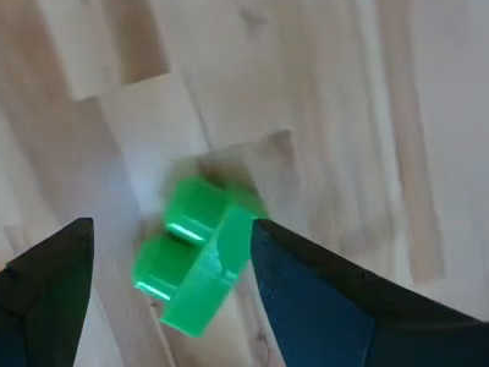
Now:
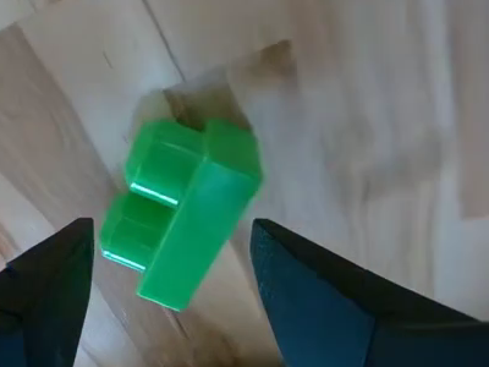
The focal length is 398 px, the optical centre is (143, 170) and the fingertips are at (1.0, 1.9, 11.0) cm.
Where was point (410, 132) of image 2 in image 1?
[371, 209]
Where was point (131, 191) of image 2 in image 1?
[167, 231]
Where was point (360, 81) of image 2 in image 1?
[337, 166]
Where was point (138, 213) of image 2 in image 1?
[171, 250]
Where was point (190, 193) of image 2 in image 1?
[214, 235]
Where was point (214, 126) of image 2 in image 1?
[232, 187]
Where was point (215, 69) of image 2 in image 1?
[235, 144]
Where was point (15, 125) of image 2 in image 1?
[74, 173]
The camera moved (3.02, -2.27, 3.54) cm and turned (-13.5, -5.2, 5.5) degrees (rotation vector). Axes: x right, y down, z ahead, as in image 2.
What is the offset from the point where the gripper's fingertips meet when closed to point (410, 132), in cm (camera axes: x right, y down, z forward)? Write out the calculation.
In image 1: (371, 209)
Lens distortion: small
With the camera's turn undone = (371, 209) rotated by (13.5, 5.2, -5.5) degrees = (423, 89)
Shift in y = 89 - 132 = -43 px
Pixels from centre = 89 - 170 = -81 px
Depth = (focal length * move down - pixels from centre * move ahead) / shift = (398 * (-2.27) - (-81) * 3.54) / (-43) = (-903.46 - (-286.74)) / (-43) = -616.72 / (-43) = 14.3 cm
Right of the camera = (x - centre x) * depth / focal length = (410 - 143) * 14.3 / 398 = 9.6 cm
Down from the camera = (y - centre y) * depth / focal length = (132 - 170) * 14.3 / 398 = -1.4 cm
Offset = (right, down, depth) - fingertips = (9.6, -1.4, 14.3) - (1.0, 1.9, 11.0) = (8.6, -3.3, 3.3) cm
Would closing now pinch that exact spot? no
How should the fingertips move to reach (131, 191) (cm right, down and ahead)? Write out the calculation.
In image 1: (167, 231)
Lens distortion: small
With the camera's turn undone = (167, 231) rotated by (13.5, 5.2, -5.5) degrees = (205, 133)
Shift in x = 205 - 131 = 74 px
Pixels from centre = 205 - 143 = 62 px
Depth = (focal length * move right - pixels from centre * move ahead) / shift = (398 * 3.02 - 62 * 3.54) / 74 = (1201.96 - 219.48) / 74 = 982.48 / 74 = 13.3 cm
Right of the camera = (x - centre x) * depth / focal length = (131 - 143) * 13.3 / 398 = -0.4 cm
Down from the camera = (y - centre y) * depth / focal length = (191 - 170) * 13.3 / 398 = 0.7 cm
Offset = (right, down, depth) - fingertips = (-0.4, 0.7, 13.3) - (1.0, 1.9, 11.0) = (-1.4, -1.2, 2.3) cm
Would closing now pinch that exact spot? no
